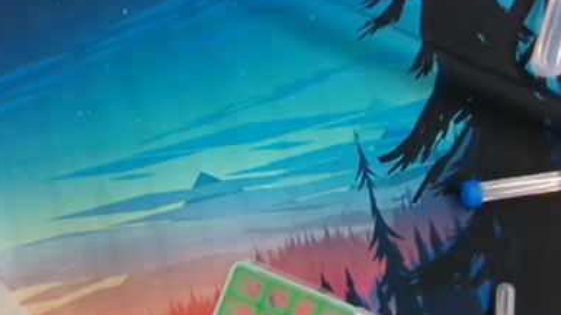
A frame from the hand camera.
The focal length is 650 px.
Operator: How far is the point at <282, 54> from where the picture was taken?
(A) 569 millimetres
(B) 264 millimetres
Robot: A
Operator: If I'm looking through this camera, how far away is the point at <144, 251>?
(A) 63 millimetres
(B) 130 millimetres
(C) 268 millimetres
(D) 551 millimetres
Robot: D
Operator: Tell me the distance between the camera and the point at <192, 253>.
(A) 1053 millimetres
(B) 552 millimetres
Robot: B
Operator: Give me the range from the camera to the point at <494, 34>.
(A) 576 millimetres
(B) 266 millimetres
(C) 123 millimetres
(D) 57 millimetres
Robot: A
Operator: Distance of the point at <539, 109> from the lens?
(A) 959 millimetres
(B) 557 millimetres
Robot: B
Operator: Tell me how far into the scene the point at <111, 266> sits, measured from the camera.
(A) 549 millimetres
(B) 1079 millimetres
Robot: A
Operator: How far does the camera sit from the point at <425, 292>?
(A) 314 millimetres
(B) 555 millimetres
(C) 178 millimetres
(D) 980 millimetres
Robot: B
